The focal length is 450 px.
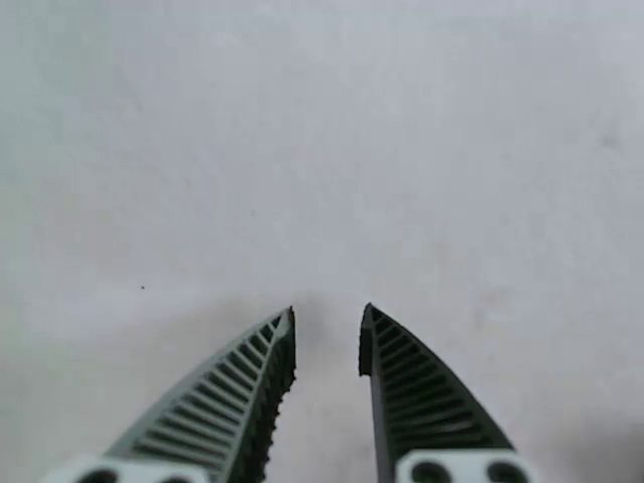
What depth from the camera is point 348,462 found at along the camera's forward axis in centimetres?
14.2

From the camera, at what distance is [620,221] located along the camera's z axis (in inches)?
5.44

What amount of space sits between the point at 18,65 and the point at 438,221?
124 millimetres

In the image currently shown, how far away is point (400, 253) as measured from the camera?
13.5 centimetres

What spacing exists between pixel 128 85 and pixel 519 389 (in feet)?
0.48

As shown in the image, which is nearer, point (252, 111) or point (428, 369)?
point (428, 369)

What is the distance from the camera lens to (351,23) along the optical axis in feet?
0.42

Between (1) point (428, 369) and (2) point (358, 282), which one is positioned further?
(2) point (358, 282)

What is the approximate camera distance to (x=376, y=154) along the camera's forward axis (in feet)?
0.43

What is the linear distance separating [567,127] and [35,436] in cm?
18.2

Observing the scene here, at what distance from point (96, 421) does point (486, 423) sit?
0.11 m

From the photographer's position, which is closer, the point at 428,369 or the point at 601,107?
the point at 428,369

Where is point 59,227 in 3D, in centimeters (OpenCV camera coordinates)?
(-7.4, -0.4, 12.8)

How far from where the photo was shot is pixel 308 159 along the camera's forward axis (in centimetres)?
13.0

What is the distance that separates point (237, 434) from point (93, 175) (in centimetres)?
8.3

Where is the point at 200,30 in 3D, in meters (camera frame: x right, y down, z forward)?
(-0.033, -0.058, 0.125)

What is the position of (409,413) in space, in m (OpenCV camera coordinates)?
(0.015, 0.030, 0.080)

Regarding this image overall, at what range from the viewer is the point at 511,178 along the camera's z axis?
5.29 inches

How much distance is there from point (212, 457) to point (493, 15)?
0.434 ft

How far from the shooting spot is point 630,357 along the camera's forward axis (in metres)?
0.14

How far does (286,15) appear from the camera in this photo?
0.413ft
